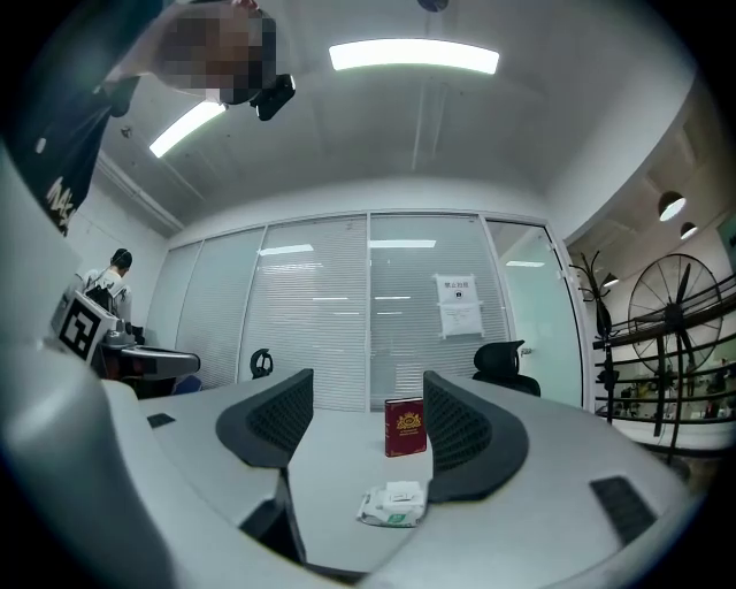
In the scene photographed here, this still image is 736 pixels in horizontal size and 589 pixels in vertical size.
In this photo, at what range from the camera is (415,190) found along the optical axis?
63.71 inches

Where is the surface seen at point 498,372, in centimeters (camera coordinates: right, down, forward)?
(56.9, 37.5, 62.3)

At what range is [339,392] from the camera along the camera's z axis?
3.456ft

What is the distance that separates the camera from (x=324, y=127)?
5.449 ft

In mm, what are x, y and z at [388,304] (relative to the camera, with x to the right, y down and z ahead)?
(133, 122, 1241)

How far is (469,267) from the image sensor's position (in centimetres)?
129.4

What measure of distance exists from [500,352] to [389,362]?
679 mm

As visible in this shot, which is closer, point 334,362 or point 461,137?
point 334,362

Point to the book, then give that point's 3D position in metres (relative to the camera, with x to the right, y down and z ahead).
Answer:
[403,427], at (0.123, 0.518, 0.537)

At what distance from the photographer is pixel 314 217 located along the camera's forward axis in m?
1.576

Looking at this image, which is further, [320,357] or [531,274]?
[531,274]

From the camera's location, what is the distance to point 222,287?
1.422 metres

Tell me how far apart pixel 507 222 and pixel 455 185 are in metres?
0.674

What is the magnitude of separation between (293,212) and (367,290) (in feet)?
3.829

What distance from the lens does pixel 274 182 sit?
6.191 feet

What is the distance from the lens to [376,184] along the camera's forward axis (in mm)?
1685

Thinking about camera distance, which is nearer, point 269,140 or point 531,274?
point 531,274

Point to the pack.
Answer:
[393,505]

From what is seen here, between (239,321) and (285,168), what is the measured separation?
203.5 centimetres
